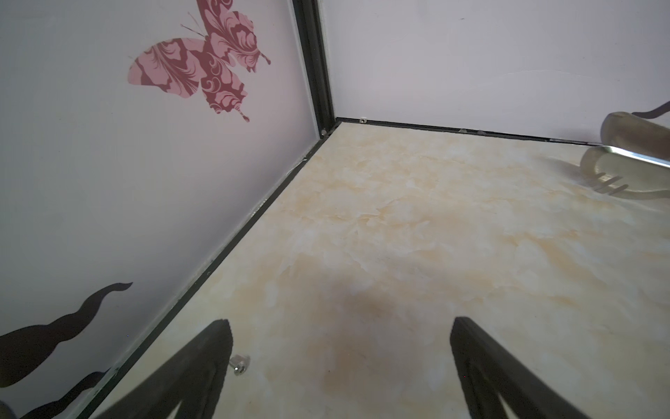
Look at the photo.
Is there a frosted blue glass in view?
No
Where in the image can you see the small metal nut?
(240, 364)
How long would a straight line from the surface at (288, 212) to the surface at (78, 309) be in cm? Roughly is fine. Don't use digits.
Twenty-one centimetres
